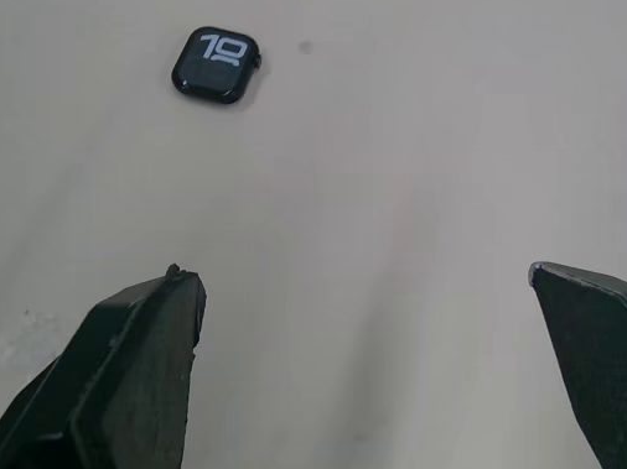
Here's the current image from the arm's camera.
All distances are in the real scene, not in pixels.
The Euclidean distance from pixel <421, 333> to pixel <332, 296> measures 3.6 cm.
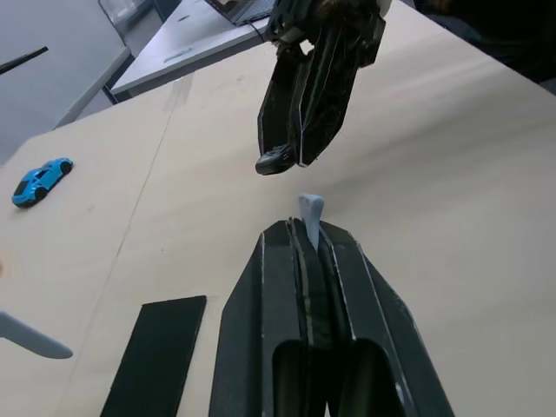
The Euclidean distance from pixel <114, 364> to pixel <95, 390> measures 1.8 cm.
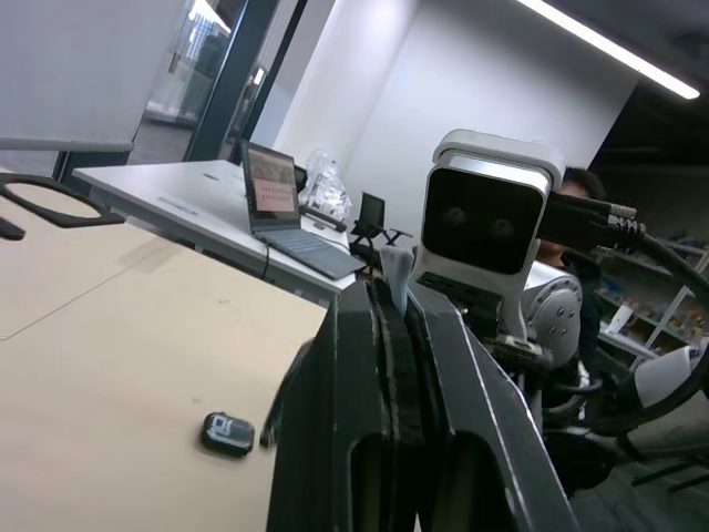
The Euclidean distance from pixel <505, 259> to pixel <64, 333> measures 36.0 cm.
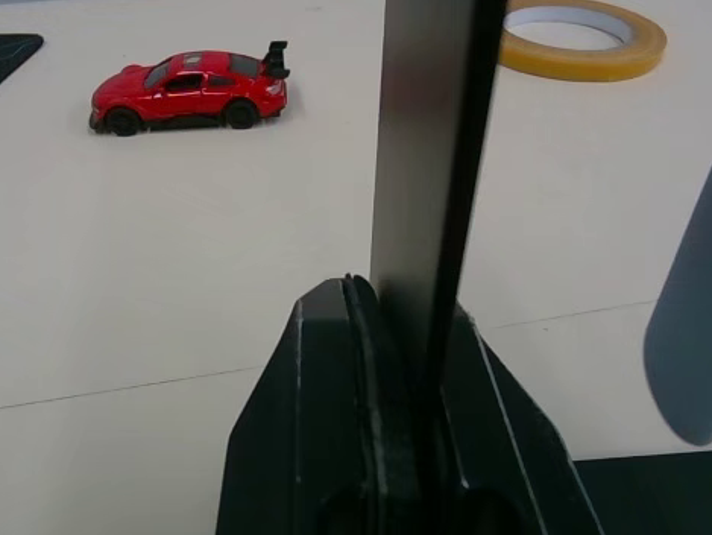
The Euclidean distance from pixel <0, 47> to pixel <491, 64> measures 44.3 cm.
